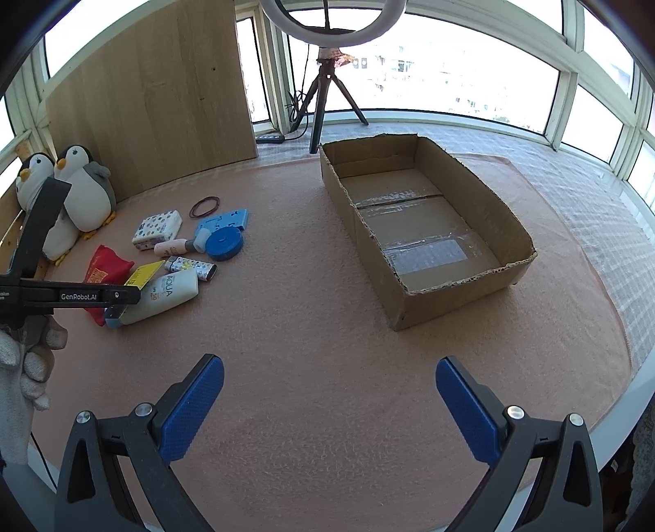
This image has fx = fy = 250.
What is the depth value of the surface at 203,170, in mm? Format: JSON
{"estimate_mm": 441}
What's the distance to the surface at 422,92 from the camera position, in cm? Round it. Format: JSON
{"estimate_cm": 48}
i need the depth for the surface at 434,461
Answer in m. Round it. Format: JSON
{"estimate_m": 0.15}
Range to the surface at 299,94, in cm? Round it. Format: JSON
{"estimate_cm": 41}
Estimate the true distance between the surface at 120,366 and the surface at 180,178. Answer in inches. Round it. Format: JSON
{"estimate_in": 16}
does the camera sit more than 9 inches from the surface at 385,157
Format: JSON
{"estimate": true}
